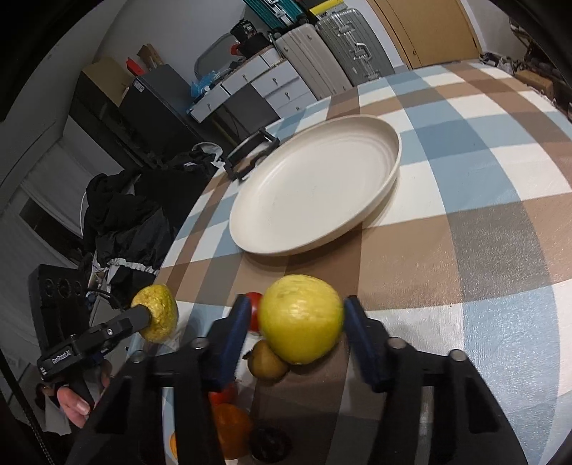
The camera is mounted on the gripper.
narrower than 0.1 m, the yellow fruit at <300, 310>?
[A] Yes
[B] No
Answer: [A] Yes
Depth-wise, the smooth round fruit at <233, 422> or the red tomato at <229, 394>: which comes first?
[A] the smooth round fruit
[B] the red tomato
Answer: [A] the smooth round fruit
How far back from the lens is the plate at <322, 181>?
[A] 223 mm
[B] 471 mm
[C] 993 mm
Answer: [A] 223 mm
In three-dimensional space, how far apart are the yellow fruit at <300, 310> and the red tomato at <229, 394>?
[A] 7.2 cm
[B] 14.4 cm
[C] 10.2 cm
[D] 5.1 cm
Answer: [C] 10.2 cm
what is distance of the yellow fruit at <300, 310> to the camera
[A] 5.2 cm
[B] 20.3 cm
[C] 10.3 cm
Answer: [C] 10.3 cm
